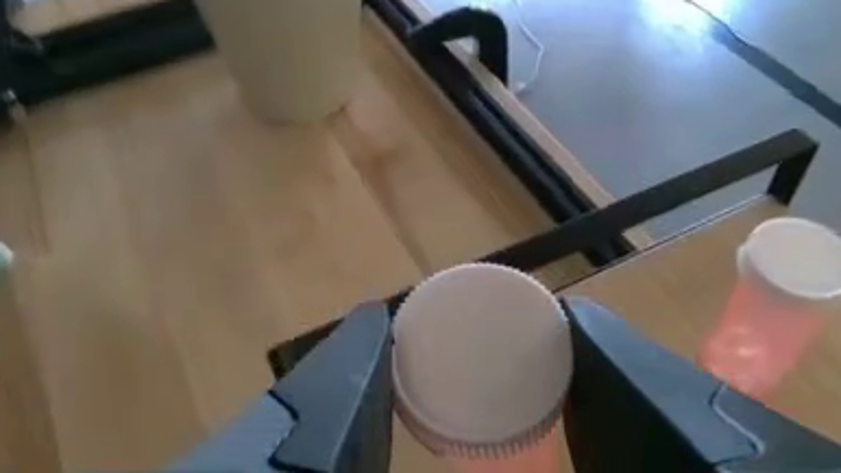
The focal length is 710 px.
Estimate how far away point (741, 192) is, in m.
0.277
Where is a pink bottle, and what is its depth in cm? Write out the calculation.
Location: (798, 262)
Edge pixels: (739, 278), (816, 335)
Span in pixels = sqrt((816 - 739)^2 + (335 - 278)^2) = 96 px
True span ≈ 2.6 cm
Depth = focal length * true span / span in pixels = 710 * 2.6 / 96 = 19.2 cm
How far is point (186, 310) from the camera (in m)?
0.437
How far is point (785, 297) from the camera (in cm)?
17.5
